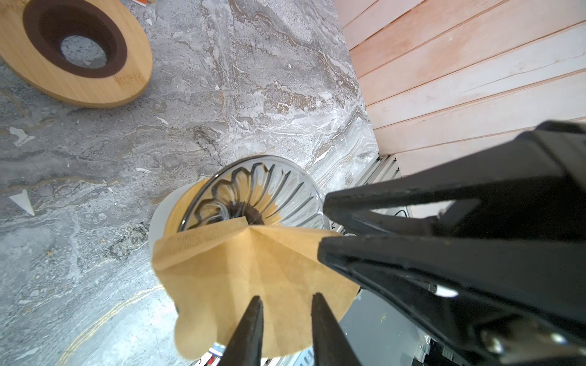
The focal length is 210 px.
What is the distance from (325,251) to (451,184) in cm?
5.4

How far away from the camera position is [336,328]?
0.236 feet

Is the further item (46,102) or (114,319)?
(114,319)

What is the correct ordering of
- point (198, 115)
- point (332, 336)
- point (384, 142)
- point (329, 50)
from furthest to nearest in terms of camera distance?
point (384, 142) > point (329, 50) > point (198, 115) > point (332, 336)

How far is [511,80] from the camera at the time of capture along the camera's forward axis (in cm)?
37.5

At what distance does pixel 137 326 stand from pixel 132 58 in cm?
24.2

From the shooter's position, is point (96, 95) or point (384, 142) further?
point (384, 142)

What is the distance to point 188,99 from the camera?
0.243 meters

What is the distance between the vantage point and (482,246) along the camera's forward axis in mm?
63

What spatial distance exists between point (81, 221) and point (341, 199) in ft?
0.749

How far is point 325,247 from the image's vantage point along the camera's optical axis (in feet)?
0.296

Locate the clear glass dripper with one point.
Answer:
[272,190]

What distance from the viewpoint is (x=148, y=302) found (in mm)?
212

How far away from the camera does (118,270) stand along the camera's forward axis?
7.79 inches

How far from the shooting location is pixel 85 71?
0.169 meters

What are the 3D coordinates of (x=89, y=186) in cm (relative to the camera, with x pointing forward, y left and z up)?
(18.7, 18.0, 0.2)

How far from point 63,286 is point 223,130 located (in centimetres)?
20.6

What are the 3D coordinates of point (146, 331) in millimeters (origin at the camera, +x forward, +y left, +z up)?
(210, 144, -136)
